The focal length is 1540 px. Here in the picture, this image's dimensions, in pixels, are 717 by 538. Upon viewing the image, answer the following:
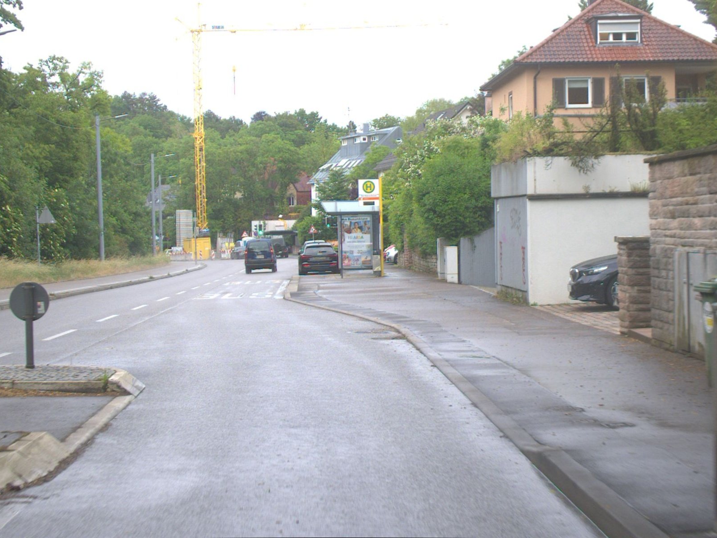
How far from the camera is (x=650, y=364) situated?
17507 mm

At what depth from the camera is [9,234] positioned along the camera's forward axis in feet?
201

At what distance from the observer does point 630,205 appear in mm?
30699

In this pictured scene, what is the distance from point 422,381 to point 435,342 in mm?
5470

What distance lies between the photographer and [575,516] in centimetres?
854

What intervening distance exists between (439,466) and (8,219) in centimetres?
5340

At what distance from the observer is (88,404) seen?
1371cm

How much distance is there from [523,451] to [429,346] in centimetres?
1044

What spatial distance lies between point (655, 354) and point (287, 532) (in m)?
11.3

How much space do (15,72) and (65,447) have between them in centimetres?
6812

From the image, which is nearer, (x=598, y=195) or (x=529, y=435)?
(x=529, y=435)

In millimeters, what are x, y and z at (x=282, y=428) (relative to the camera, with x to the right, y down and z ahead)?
(-606, 1274, 12326)

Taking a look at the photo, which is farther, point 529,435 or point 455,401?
point 455,401

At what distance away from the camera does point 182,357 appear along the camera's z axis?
64.7ft

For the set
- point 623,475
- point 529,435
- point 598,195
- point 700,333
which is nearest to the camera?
point 623,475

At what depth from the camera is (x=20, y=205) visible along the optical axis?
62999 mm

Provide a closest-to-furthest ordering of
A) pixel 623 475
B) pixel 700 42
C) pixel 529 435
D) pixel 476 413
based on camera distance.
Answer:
pixel 623 475 → pixel 529 435 → pixel 476 413 → pixel 700 42

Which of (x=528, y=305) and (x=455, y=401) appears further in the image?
(x=528, y=305)

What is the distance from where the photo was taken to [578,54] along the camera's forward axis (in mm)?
65615

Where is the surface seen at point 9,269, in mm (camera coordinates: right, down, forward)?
(-12192, 1, 53406)

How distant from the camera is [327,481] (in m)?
9.71

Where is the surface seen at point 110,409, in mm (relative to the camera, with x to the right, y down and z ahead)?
(-2153, 1212, 13312)

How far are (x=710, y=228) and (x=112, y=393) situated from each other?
23.6ft
